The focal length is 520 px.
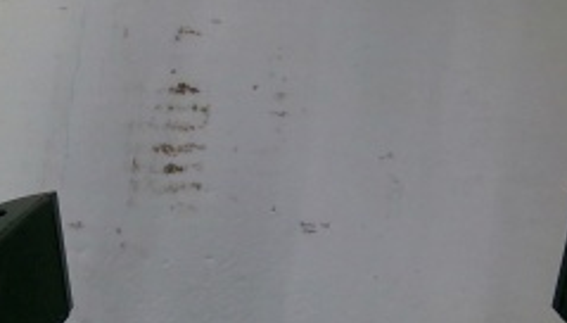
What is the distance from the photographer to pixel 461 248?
283 mm

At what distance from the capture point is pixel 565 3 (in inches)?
12.27

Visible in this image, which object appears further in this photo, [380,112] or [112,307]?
[380,112]

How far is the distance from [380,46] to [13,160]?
0.707ft

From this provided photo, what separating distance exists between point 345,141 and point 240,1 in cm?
10.1

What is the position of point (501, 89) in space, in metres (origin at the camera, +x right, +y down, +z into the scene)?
(0.124, -0.041, 0.300)

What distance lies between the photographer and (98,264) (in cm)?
27.1

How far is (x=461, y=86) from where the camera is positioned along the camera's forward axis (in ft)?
0.982

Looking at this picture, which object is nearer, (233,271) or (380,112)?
(233,271)

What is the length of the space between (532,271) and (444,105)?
0.339 feet

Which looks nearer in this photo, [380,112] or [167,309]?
[167,309]

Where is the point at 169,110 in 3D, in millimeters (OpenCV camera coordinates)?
(-64, -28, 288)

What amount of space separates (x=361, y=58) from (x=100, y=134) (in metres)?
0.153

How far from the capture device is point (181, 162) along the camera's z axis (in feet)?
0.929

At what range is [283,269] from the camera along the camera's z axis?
10.84 inches

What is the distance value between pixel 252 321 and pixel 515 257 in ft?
0.486

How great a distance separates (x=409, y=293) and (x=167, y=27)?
0.658 ft

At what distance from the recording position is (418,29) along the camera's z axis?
11.98 inches

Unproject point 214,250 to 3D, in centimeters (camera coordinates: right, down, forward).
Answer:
(-3.7, 4.8, 27.5)

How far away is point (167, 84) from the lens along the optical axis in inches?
11.45

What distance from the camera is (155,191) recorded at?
279 mm
